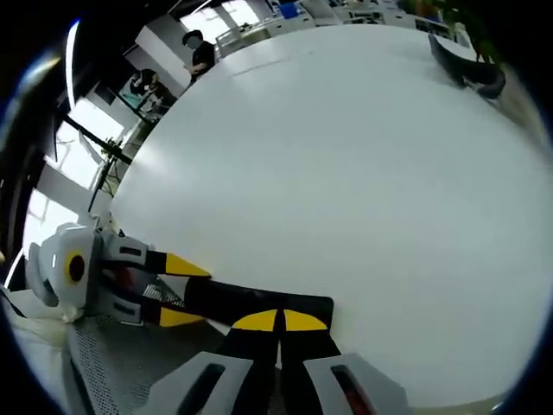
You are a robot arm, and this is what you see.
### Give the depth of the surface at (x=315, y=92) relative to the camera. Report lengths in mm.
Looks like 232 mm.

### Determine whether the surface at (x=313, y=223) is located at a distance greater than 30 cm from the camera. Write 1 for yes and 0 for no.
0

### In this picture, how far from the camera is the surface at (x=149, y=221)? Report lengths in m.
Roughly 0.296 m from the viewpoint.

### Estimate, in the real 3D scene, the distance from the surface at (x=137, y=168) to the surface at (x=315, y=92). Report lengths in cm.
roughly 64.1 cm

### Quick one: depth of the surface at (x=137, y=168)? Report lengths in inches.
The camera is 20.0 in from the surface at (x=137, y=168).

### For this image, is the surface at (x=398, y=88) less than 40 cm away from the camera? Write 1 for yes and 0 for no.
1

